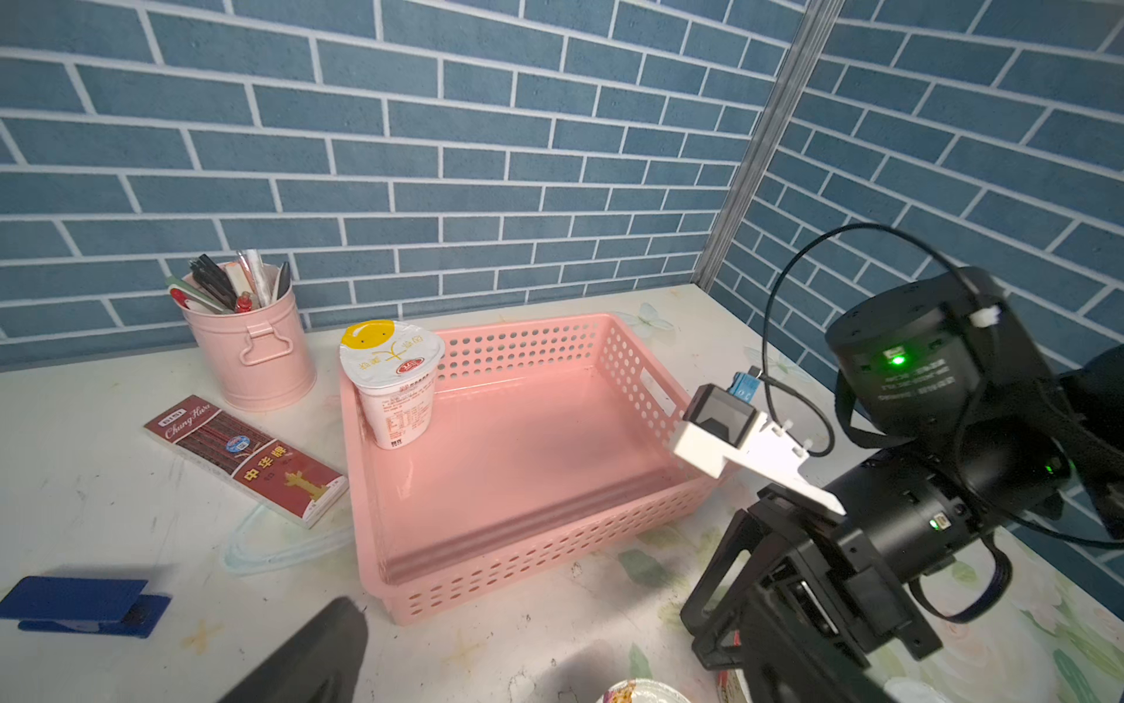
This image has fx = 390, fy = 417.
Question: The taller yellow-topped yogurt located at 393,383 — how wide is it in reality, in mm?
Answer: I'd put it at 79 mm.

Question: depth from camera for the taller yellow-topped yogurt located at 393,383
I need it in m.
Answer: Depth: 0.342 m.

